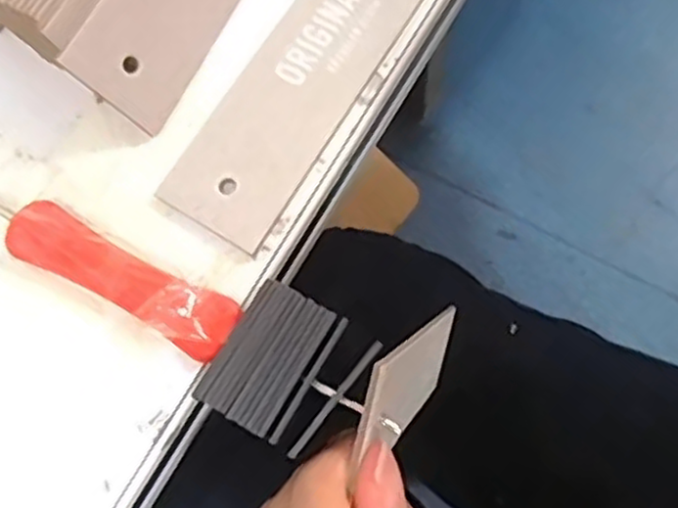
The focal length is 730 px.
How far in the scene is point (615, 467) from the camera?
17.69 inches

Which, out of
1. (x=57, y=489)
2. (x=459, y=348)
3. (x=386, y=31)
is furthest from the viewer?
(x=459, y=348)

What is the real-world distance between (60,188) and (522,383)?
0.362 m

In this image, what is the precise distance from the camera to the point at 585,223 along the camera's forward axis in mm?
976

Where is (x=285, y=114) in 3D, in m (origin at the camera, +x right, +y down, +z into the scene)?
(-0.015, -0.038, 0.195)

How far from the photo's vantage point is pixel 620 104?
979 mm

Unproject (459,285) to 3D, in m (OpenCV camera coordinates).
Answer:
(0.086, 0.022, 0.523)

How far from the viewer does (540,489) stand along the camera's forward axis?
46.3cm

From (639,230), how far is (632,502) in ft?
2.004

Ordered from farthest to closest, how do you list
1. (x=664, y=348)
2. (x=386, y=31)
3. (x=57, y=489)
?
(x=664, y=348)
(x=386, y=31)
(x=57, y=489)

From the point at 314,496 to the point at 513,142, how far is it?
35.36 inches

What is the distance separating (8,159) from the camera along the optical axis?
0.656 ft

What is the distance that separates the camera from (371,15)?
0.201 m

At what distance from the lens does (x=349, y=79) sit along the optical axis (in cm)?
19.7

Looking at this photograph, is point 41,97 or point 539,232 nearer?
point 41,97

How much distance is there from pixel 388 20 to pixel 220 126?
0.056 meters

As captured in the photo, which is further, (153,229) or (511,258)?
(511,258)

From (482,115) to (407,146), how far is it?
11.3 cm

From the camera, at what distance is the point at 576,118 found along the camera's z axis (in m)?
0.993

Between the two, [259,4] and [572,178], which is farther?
[572,178]

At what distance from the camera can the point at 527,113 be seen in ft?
3.252

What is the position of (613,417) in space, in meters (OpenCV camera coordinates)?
(0.174, 0.103, 0.467)
